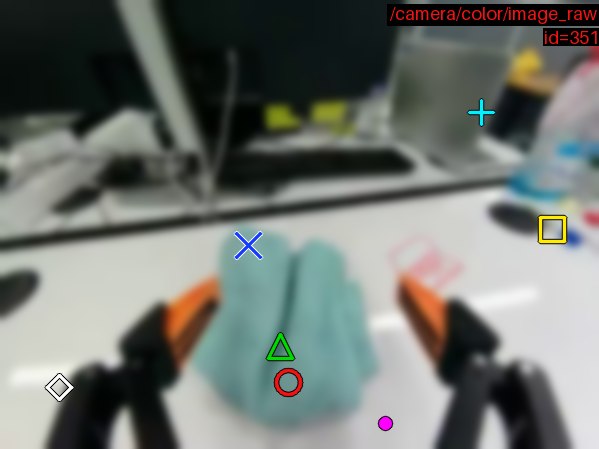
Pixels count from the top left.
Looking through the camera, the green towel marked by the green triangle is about 0.228 m away.
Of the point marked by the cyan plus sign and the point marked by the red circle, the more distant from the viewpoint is the point marked by the cyan plus sign.
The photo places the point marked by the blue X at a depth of 0.292 m.
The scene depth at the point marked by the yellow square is 0.388 m.
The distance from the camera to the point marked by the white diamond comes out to 0.211 m.
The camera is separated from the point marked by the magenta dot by 0.202 m.
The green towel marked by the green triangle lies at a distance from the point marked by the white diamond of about 0.225 m.
